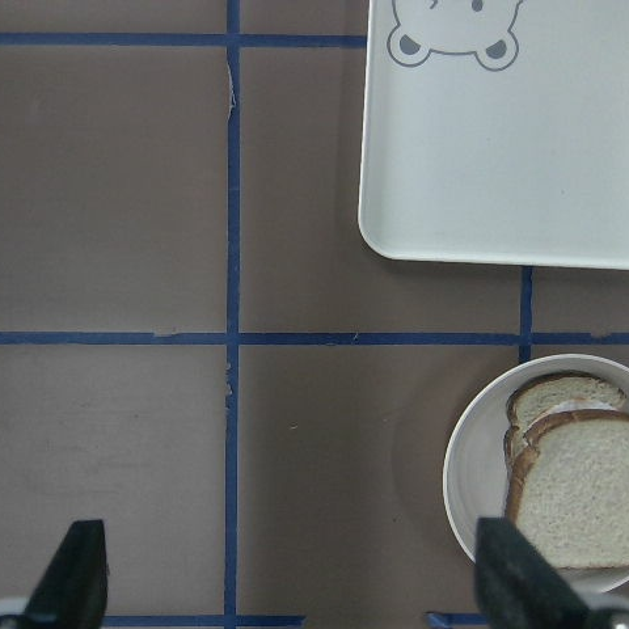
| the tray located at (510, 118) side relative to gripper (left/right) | right |
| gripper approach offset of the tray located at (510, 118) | 35 cm |
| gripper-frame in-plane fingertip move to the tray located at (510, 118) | right: 20 cm, up: 18 cm |
